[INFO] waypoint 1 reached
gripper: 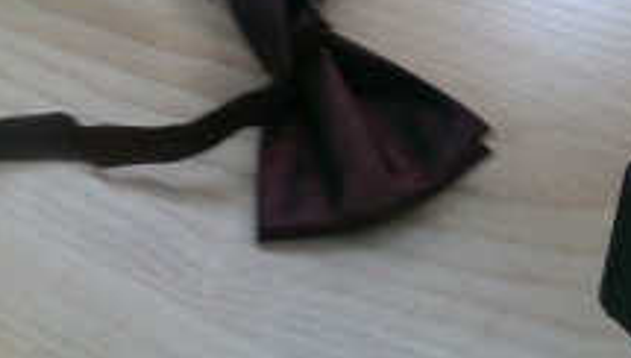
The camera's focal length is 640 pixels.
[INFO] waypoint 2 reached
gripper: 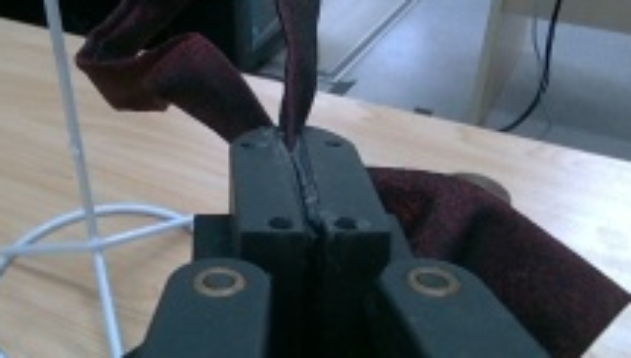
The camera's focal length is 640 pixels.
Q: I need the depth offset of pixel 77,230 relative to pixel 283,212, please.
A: Roughly 296 millimetres farther from the camera.
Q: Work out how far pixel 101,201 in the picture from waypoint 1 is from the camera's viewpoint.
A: About 161 millimetres from the camera.
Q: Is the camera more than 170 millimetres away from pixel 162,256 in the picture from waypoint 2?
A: Yes
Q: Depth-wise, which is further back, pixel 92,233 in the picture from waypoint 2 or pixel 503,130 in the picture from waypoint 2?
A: That would be pixel 503,130 in the picture from waypoint 2.
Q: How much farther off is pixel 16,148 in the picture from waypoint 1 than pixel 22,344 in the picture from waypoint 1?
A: Just about 22 millimetres.
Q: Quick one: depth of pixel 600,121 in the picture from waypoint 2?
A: Roughly 1739 millimetres from the viewpoint.
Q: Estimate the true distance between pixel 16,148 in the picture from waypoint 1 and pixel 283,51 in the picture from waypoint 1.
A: Approximately 77 millimetres.
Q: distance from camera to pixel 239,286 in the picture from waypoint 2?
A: Roughly 71 millimetres from the viewpoint.
